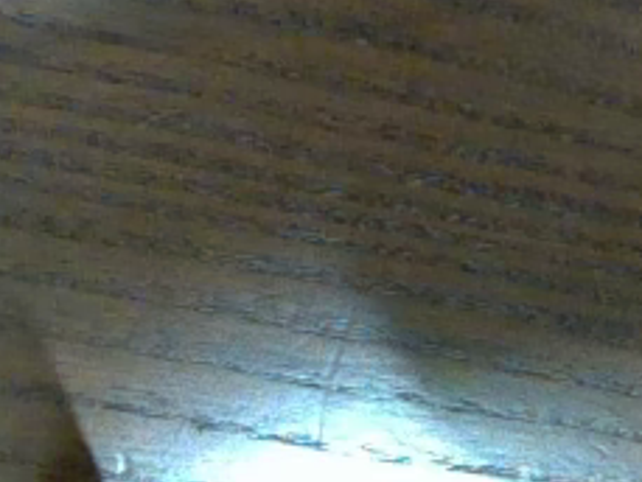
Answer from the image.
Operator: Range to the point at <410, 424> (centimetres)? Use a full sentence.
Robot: Along the camera's viewing axis, the point at <410, 424> is 9.8 centimetres out.
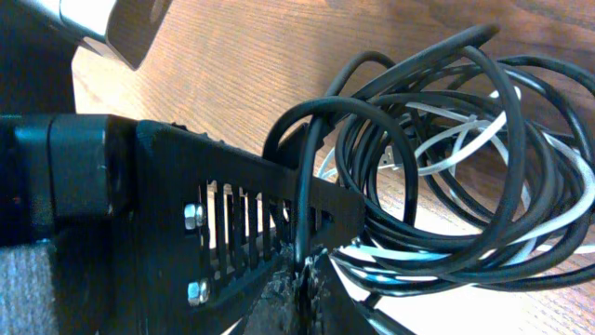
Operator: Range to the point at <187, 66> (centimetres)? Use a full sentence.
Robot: Along the camera's viewing axis, the point at <187, 66> is 33.5 centimetres out.
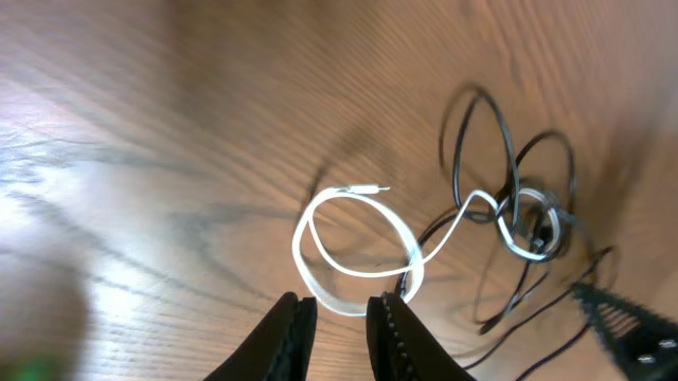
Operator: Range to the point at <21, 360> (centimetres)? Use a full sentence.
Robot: Along the camera's viewing axis, the point at <21, 360> is 19.5 centimetres out.
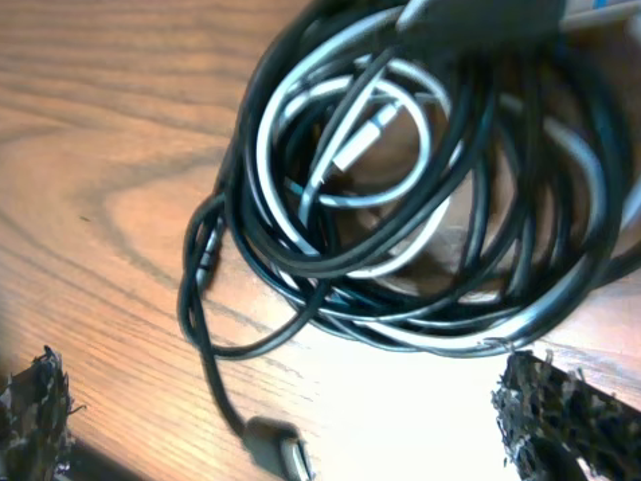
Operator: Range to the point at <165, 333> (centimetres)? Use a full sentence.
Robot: Along the camera's viewing axis, the point at <165, 333> is 20.7 centimetres out.
